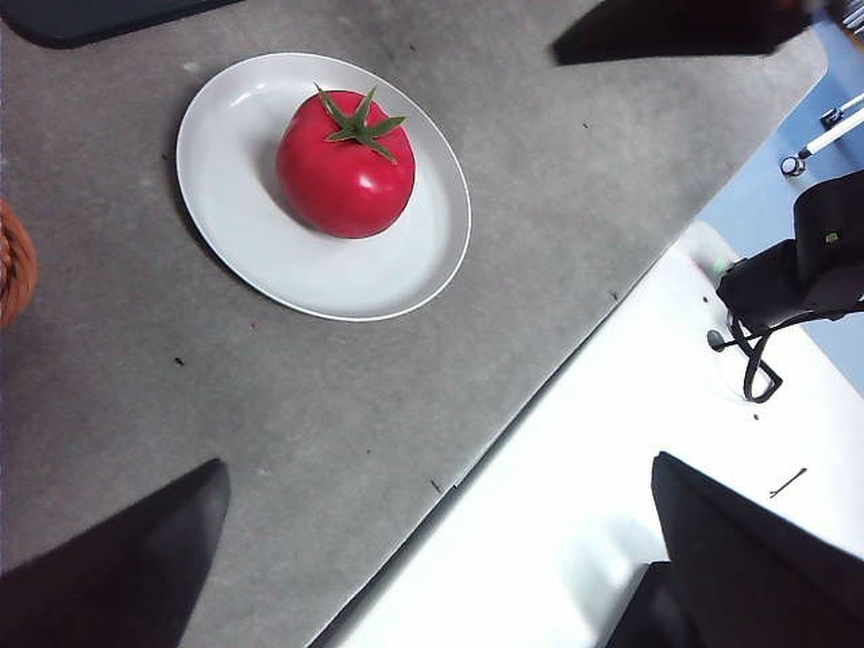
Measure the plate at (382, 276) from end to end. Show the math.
Actual size ≈ 18.6 cm
Endpoints: (213, 77), (432, 296)
Size in pixels = √((432 - 213)² + (296 - 77)²) = 310 px
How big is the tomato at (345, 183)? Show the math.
Actual size ≈ 8.1 cm
Endpoints: (345, 91), (345, 236)
Size in pixels = 236 - 91 = 145 px
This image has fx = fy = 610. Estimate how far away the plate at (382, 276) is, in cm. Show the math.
Depth = focal length · actual size / size in pixels = 610 · 18.6 / 310 = 36.6 cm
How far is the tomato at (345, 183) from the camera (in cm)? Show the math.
Depth = focal length · actual size / size in pixels = 610 · 8.1 / 145 = 34.1 cm
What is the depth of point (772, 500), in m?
0.488
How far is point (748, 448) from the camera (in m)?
0.495
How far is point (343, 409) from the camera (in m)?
0.353
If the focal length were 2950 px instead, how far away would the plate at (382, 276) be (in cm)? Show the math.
Depth = focal length · actual size / size in pixels = 2950 · 18.6 / 310 = 177.0 cm
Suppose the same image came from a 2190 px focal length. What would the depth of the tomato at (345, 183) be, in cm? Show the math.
Depth = focal length · actual size / size in pixels = 2190 · 8.1 / 145 = 122.3 cm
